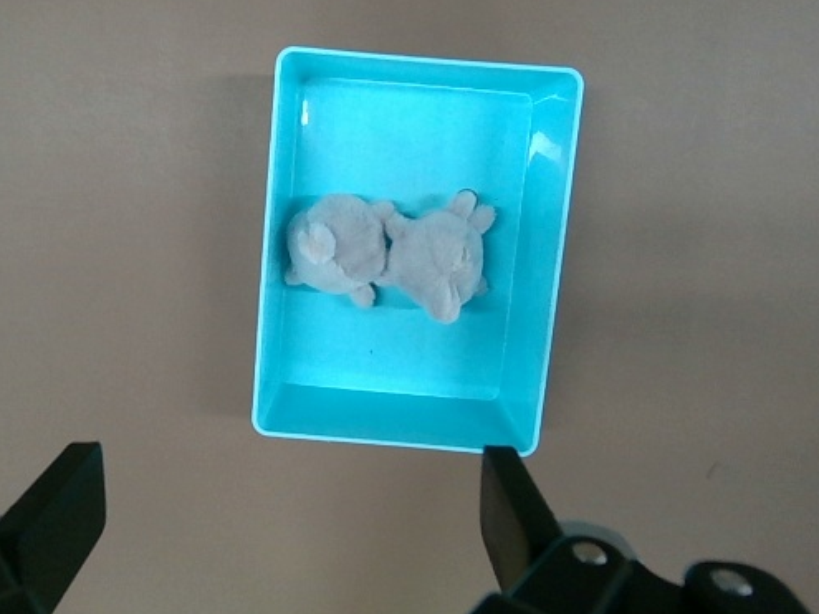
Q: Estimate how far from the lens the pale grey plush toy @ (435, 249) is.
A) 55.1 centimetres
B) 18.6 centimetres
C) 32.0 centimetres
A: A
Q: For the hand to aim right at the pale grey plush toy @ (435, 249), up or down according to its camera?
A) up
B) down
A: A
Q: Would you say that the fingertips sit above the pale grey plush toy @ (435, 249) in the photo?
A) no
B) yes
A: A
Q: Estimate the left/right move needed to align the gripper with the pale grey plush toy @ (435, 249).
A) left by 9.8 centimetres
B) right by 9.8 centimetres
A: B
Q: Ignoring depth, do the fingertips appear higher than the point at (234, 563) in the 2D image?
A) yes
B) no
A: A
